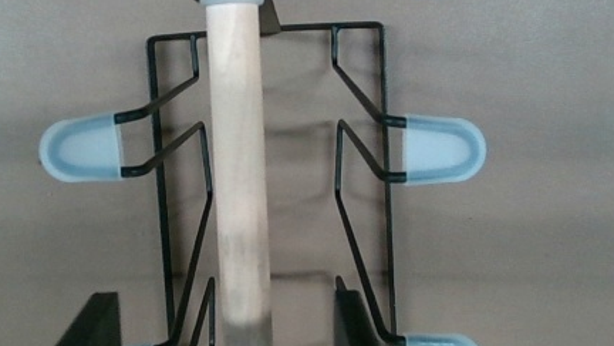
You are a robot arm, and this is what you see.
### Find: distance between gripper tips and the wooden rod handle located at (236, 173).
5.3 centimetres.

